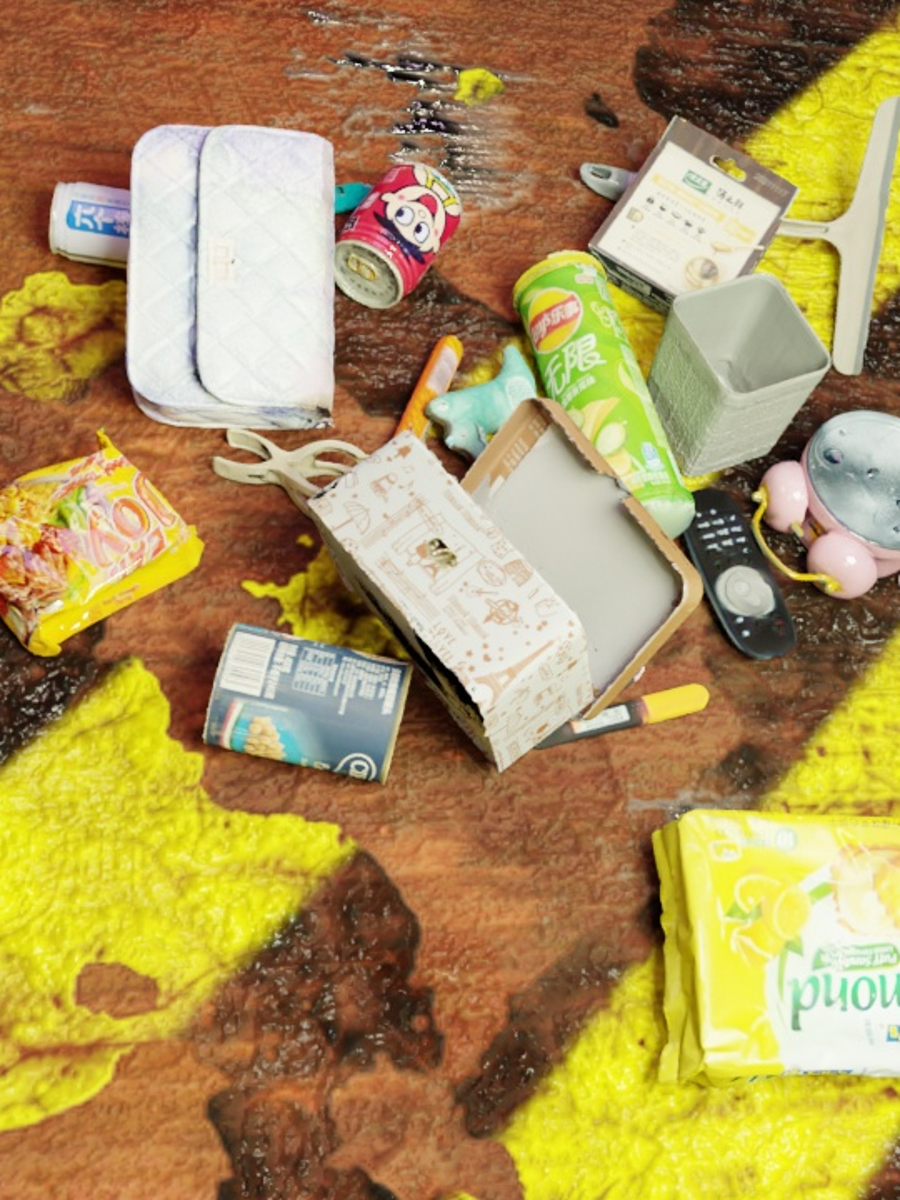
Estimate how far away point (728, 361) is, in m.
1.036
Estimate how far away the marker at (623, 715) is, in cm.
98.8
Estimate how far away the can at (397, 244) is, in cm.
110.7
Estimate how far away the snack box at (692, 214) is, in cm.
116.5
